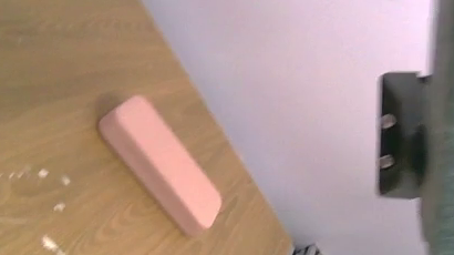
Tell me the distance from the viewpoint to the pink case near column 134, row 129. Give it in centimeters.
Approx. 44.5 centimeters.
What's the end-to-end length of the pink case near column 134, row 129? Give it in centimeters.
Approx. 16.0 centimeters.
